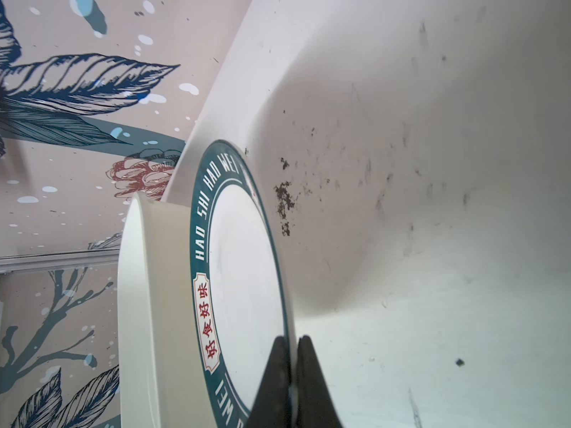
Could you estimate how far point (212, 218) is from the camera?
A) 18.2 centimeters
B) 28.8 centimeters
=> A)
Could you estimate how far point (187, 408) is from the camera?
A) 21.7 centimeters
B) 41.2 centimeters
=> A)
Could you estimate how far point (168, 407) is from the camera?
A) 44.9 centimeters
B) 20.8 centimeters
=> B)
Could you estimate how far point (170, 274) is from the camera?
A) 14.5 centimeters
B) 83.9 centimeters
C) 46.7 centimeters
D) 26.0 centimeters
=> D)
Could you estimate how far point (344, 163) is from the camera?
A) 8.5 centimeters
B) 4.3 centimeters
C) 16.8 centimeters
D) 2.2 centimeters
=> C)
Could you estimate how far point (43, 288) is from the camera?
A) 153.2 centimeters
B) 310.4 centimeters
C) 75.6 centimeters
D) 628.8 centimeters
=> C)
